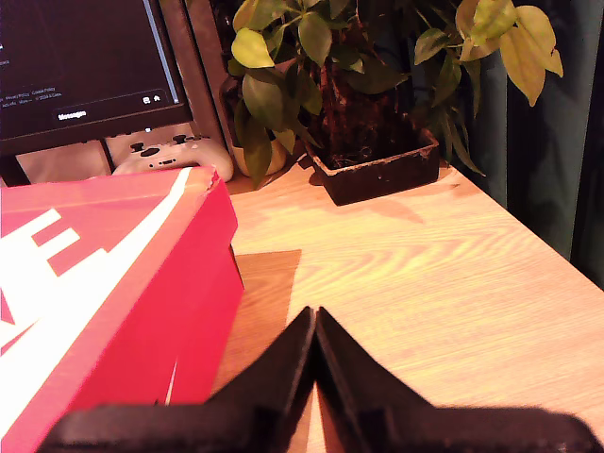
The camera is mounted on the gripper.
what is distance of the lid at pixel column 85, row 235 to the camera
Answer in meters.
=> 0.251
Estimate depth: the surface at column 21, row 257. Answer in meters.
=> 0.243
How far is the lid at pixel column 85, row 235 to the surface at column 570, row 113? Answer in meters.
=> 0.573
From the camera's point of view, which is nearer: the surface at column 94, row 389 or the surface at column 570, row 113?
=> surface at column 94, row 389
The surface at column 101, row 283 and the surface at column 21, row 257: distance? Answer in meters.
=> 0.073
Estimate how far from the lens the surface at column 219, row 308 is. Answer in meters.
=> 0.300
